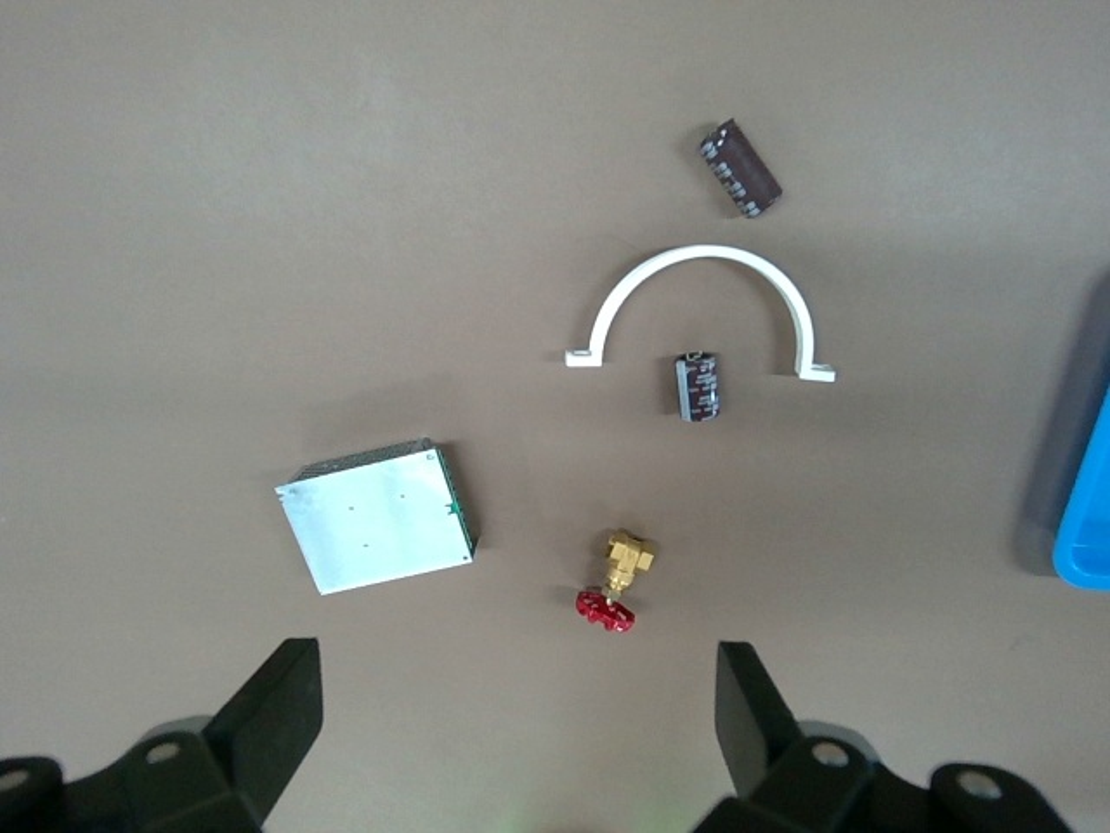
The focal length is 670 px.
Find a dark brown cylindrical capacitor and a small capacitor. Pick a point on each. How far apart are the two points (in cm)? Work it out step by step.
Dark brown cylindrical capacitor: pixel (731, 155), depth ≈ 44.8 cm
Small capacitor: pixel (696, 368), depth ≈ 49.2 cm
Gap in the image plane ≈ 14.0 cm
Depth gap = 49.2 - 44.8 = 4.4 cm
Total distance = √(gap in the image plane² + depth gap²) = √(14.0² + 4.4²) = 14.7 cm
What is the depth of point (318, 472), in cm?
52.0
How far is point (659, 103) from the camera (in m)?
0.461
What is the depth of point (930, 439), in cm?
53.4
